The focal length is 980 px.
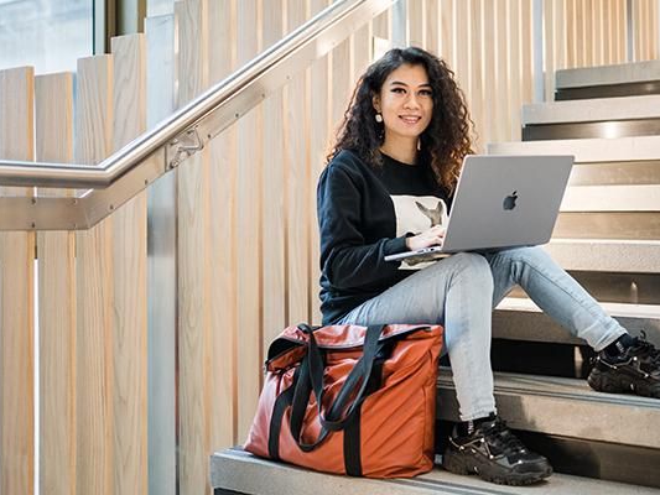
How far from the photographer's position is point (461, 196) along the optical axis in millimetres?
1767

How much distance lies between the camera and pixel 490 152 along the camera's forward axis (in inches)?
123

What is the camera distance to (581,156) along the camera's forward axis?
118 inches

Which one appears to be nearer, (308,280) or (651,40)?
(308,280)

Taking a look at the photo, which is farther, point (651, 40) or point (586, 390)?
point (651, 40)

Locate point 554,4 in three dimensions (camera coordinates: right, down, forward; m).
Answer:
(0.87, -0.94, 3.79)

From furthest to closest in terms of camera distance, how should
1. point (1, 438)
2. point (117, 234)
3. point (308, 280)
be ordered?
point (308, 280), point (117, 234), point (1, 438)

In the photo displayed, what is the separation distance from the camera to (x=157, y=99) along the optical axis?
7.20 ft

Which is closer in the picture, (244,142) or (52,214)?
(52,214)

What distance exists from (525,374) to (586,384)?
19 cm

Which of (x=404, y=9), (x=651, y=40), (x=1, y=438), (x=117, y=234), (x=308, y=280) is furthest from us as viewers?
(x=651, y=40)

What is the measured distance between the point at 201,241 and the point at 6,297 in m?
0.52

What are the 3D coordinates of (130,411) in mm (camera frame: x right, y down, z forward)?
(-396, 326, 1959)

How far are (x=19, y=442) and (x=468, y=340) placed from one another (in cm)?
83

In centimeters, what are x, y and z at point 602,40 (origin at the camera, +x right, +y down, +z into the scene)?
(121, -92, 434)

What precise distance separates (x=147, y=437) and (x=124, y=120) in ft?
2.30

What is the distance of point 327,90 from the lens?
96.5 inches

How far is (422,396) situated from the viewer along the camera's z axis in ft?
5.99

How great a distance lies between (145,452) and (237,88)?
30.1 inches

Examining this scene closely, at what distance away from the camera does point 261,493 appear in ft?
6.36

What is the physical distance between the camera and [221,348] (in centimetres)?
214

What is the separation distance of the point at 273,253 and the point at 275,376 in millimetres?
423

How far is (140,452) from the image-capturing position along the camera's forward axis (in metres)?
1.96
